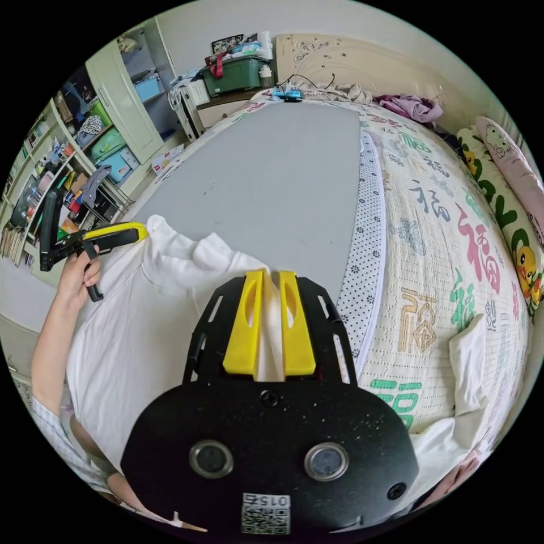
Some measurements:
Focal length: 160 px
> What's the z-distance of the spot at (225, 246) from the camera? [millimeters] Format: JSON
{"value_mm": 255}
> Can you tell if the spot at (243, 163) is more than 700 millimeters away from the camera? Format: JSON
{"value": false}
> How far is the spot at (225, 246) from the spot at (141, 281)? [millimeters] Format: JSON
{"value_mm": 185}
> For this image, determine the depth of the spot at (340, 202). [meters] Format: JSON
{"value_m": 0.28}
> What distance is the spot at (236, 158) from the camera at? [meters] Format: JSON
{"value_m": 0.39}
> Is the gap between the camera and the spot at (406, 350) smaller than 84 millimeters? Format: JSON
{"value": false}
